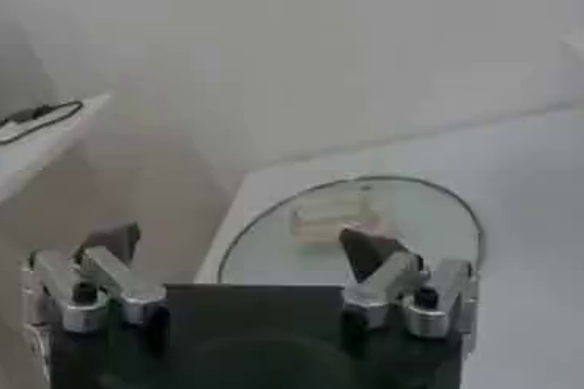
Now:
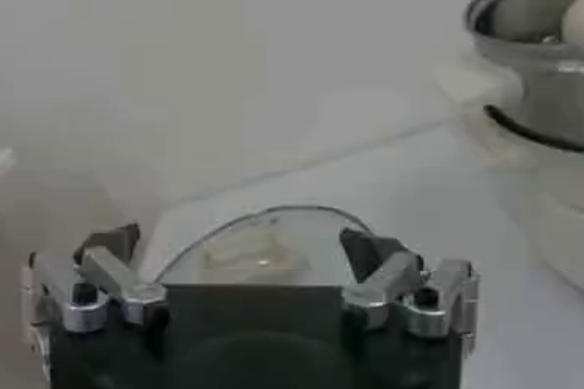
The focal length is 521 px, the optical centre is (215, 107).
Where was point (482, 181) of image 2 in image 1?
out of view
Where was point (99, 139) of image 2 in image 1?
[194, 92]
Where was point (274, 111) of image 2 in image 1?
[374, 77]
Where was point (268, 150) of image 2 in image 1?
[363, 117]
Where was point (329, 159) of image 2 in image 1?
[429, 133]
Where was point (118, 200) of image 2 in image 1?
[207, 155]
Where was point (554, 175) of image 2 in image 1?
out of view
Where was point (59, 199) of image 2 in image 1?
[150, 148]
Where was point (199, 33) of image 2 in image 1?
out of view
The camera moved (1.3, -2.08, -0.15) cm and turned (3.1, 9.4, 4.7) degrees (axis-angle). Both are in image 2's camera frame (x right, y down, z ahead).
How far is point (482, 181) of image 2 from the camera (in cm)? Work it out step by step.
Match in image 1: out of view, so can't triangulate
Estimated depth ≈ 58.7 cm
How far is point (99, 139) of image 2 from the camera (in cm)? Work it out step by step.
Match in image 1: (194, 92)
Lens distortion: small
Without the rotation = (194, 92) rotated by (-3.1, -9.4, -4.7) degrees = (107, 126)
Parallax in y = 126 - 139 = -13 px
Pixels from centre = 126 - 107 = 19 px
Depth = (focal length × move down - pixels from centre × move ahead) / parallax = (521 × (-2.08) - 19 × (-0.15)) / (-13) = (-1083.68 - (-2.85)) / (-13) = -1080.83 / (-13) = 83.1 cm
